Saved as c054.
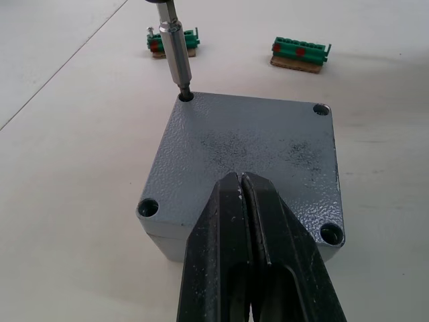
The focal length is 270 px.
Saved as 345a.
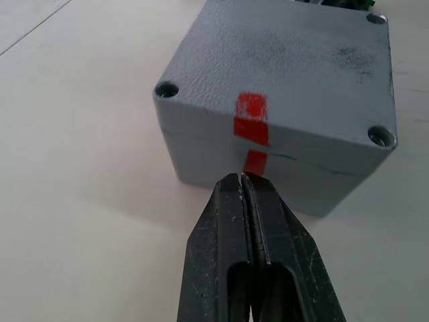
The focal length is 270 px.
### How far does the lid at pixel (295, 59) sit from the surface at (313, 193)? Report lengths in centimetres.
About 4.9 cm, straight-line.

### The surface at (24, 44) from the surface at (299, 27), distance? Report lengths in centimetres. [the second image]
Straight line: 19.1 cm.

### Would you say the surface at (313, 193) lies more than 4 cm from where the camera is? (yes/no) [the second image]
yes

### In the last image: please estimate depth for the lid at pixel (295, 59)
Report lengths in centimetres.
Its depth is about 9.2 cm.

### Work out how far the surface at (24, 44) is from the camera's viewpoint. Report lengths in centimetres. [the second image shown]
Somewhere near 18.4 cm.

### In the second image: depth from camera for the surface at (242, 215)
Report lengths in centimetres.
It's roughly 7.3 cm from the lens.

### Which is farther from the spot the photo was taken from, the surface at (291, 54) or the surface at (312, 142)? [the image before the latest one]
That would be the surface at (291, 54).

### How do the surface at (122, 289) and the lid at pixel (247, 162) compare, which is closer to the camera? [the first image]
the lid at pixel (247, 162)

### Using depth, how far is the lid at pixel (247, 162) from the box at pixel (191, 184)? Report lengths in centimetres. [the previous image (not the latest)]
approx 2.5 cm

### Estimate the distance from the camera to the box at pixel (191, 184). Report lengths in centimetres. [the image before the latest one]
10.2 cm from the camera.

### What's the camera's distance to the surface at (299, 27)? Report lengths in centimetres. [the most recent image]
Looks like 10.2 cm.

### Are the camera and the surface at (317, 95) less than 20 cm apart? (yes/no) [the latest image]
yes

